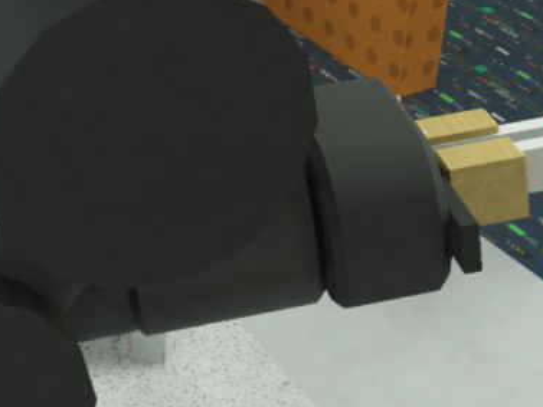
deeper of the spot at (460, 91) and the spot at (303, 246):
the spot at (460, 91)
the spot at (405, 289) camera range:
435mm
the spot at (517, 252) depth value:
1898mm
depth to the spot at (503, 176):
449mm
